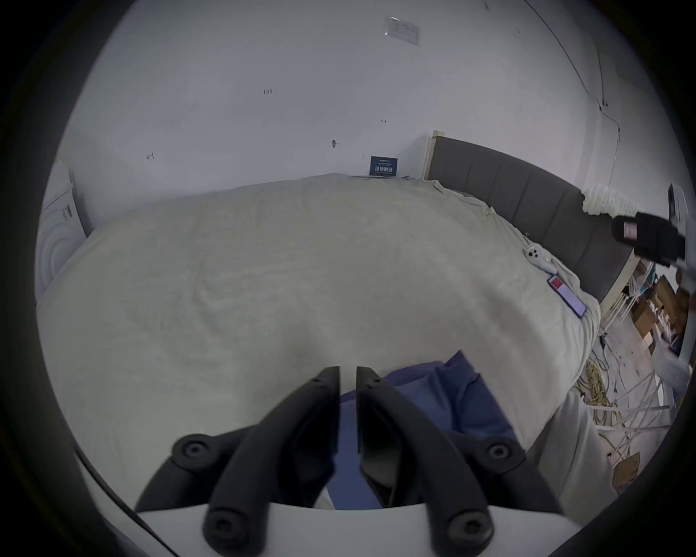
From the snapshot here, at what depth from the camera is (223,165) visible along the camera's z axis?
79.9cm

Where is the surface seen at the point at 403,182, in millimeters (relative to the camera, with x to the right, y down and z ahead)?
(291, -510, 986)

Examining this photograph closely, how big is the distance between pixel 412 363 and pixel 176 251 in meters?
0.561

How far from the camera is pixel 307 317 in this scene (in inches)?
11.91

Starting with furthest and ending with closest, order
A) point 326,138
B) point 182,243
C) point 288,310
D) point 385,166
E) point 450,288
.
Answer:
point 385,166 → point 326,138 → point 182,243 → point 450,288 → point 288,310

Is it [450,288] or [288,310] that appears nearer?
[288,310]

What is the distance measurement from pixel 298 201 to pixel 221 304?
0.471 metres

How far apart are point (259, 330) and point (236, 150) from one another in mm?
965

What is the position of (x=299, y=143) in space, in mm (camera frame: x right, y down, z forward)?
(-249, -687, 874)

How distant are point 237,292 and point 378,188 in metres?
0.739

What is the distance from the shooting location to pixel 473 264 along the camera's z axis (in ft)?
1.477

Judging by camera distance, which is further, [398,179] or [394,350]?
[398,179]

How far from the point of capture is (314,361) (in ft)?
0.823

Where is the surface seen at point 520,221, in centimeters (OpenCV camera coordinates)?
(68.6, -23.2, 61.2)

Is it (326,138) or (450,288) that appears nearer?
(450,288)

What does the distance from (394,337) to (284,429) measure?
9.92 inches

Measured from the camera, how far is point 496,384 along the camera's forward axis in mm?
230

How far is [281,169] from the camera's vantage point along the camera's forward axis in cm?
93.1

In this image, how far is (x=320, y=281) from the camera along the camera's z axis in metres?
0.362

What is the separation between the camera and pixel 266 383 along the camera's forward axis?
0.714ft

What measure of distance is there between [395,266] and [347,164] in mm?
876

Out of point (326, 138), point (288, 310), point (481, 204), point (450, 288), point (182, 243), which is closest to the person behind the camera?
point (288, 310)

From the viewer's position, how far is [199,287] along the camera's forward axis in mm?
316
